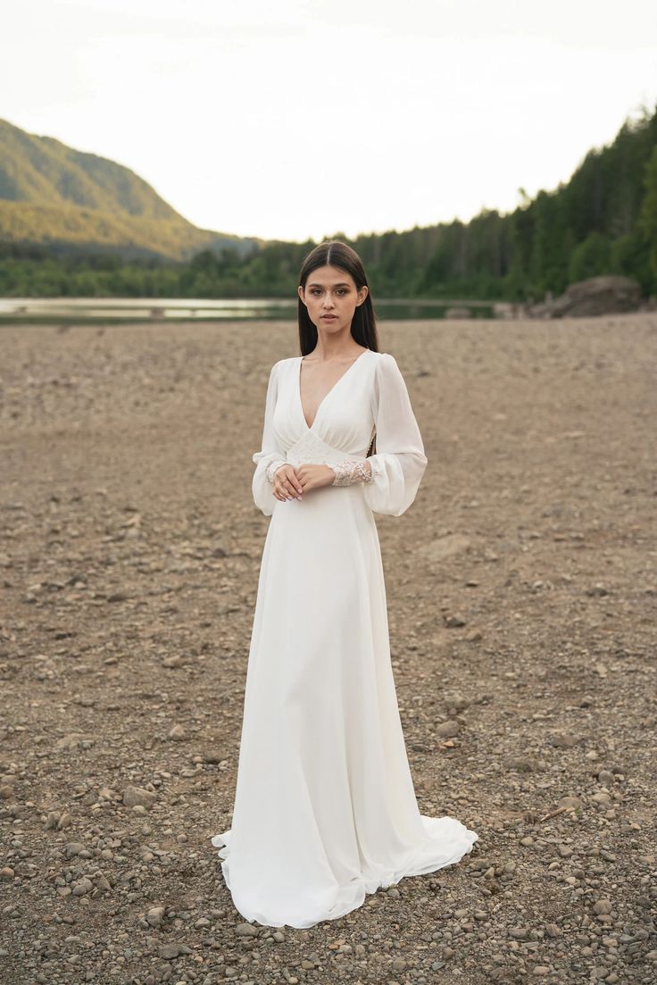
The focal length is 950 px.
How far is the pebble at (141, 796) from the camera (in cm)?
488.3
